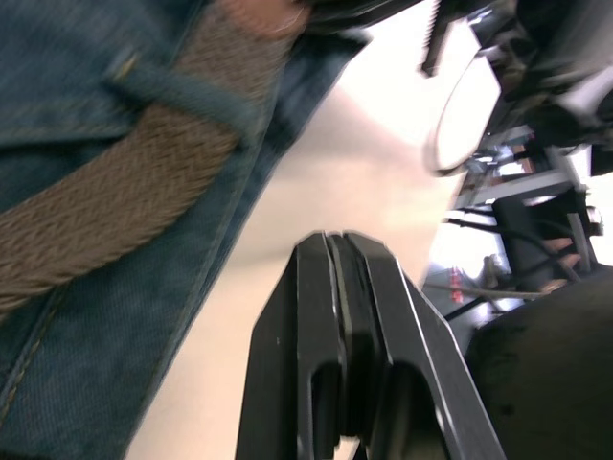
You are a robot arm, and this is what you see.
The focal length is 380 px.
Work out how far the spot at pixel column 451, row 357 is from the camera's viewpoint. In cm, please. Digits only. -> 6.1
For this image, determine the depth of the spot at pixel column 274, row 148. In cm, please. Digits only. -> 22.6
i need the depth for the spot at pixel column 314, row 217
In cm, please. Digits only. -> 25.8
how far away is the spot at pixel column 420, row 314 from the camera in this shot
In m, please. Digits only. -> 0.065
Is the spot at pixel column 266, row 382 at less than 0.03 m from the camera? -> No
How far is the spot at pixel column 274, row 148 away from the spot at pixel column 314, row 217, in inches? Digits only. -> 2.2
